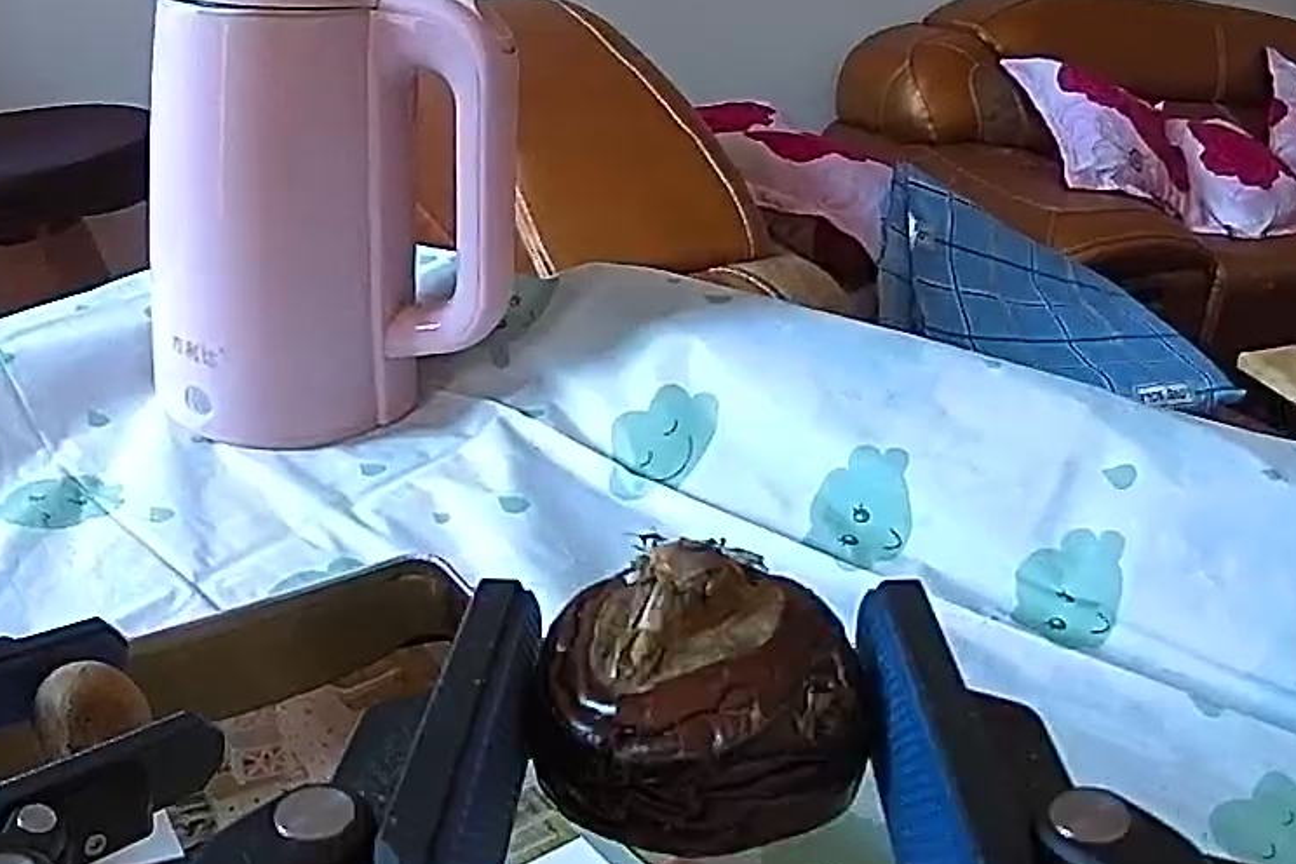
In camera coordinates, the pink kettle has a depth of 46.3 cm.
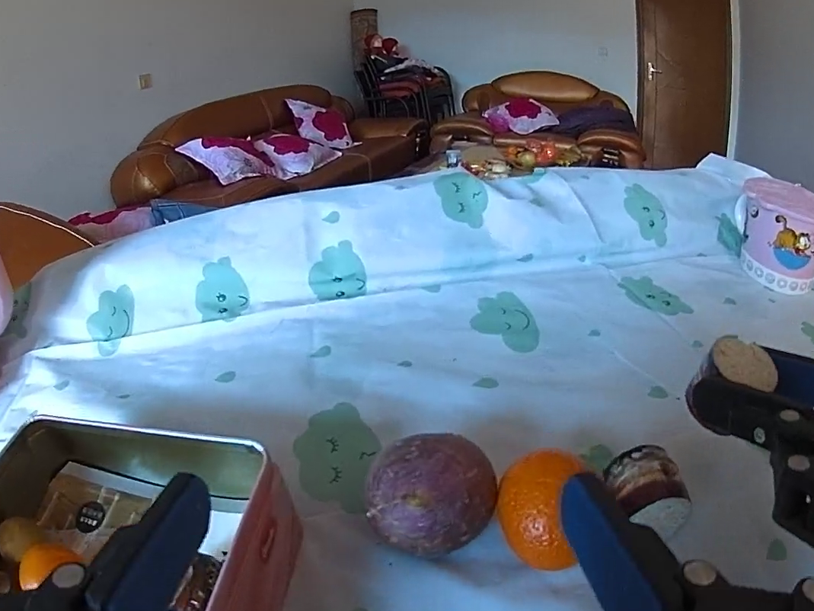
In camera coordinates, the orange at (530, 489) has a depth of 15.0 cm.
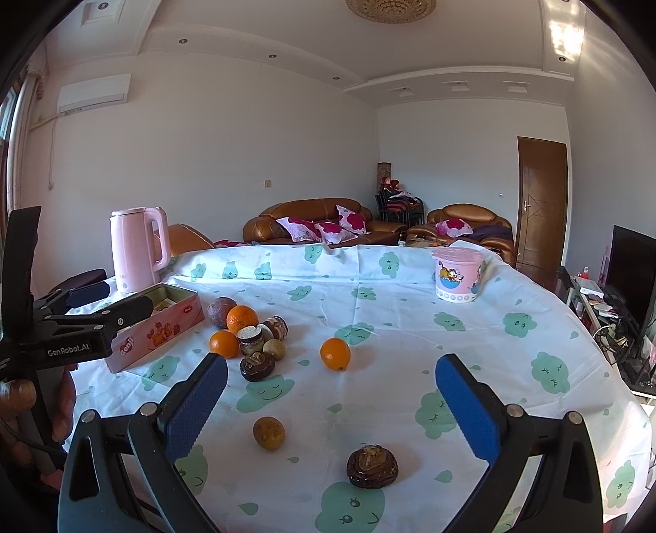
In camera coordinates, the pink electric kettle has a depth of 50.0 cm.
